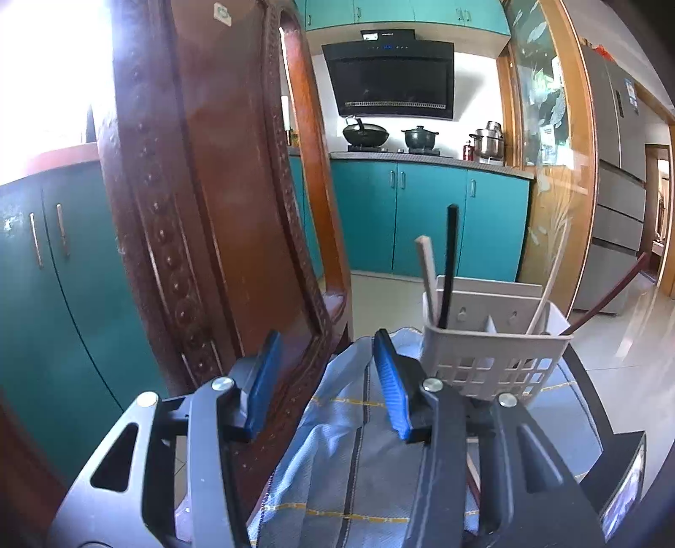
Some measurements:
Prompt: Is the black chopstick further away from the camera than the point at (x=139, y=303)? Yes or no?
Response: yes

